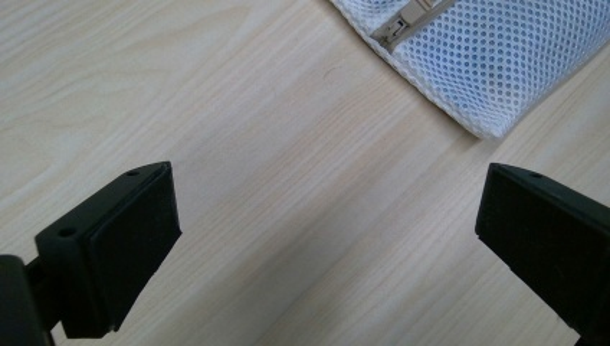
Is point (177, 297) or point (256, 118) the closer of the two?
point (177, 297)

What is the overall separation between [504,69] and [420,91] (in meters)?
0.045

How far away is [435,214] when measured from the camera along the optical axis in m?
0.158

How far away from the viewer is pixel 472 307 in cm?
15.0

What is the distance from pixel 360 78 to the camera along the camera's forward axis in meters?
0.171

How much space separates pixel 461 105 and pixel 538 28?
64mm

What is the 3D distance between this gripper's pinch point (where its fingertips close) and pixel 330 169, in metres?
0.047

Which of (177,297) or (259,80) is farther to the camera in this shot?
(259,80)

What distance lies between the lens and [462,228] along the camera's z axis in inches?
6.21

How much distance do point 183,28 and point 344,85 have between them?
3.67 inches

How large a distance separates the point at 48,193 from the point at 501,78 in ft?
0.773

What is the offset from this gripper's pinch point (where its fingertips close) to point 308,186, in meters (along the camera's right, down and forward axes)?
(-0.008, 0.005, 0.044)

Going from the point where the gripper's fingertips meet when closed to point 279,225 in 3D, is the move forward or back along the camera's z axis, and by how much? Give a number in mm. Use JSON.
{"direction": "forward", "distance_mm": 39}

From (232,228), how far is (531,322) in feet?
0.498

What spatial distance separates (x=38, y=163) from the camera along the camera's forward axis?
14.7cm

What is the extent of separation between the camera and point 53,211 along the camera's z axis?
0.470 feet

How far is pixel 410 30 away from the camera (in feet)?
0.534

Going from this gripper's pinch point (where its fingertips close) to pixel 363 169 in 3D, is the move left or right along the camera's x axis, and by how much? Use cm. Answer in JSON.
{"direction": "right", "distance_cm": 2.0}

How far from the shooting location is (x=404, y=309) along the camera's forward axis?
14.7cm

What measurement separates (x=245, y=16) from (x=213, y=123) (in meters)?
0.065

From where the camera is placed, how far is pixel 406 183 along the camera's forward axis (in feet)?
0.526

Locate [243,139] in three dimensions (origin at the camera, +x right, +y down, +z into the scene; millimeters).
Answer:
(-31, -17, 158)

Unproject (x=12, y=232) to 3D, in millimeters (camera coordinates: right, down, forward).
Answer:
(-132, 27, 140)

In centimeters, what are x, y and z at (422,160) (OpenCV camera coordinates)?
(6.1, -0.7, 16.4)
